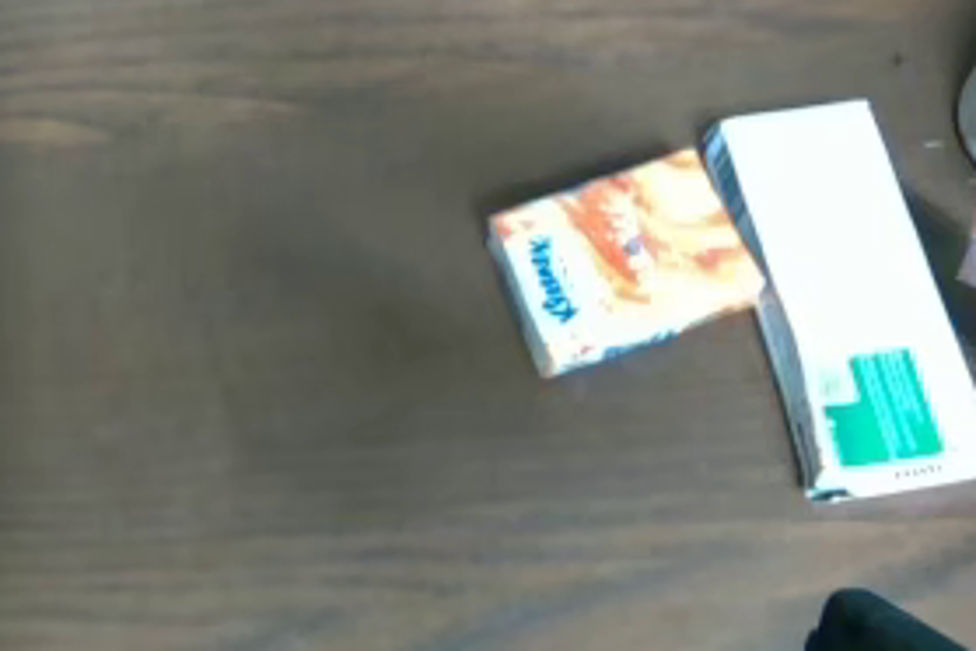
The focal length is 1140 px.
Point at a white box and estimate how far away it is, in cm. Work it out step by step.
Pixel: (862, 348)
Edge pixels: (793, 111), (908, 489)
Size in the image = √((908 − 793)² + (489 − 111)²) = 395 px
Actual size ≈ 12.4 cm
Distance from the camera = focal length × actual size ÷ size in the image = 1140 × 12.4 ÷ 395 = 35.8 cm
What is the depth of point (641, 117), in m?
0.41
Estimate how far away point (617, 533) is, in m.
0.35
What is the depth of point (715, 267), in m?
0.36
